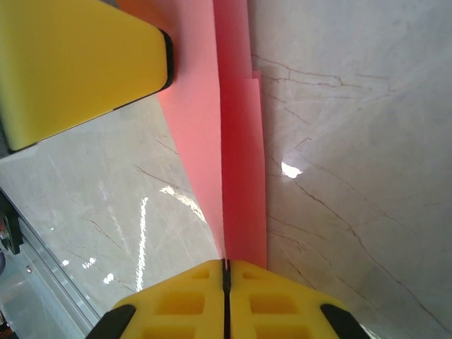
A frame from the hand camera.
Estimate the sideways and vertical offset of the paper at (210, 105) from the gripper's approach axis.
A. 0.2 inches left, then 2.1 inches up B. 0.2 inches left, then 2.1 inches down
A
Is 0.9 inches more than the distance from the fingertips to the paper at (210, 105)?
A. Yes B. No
B
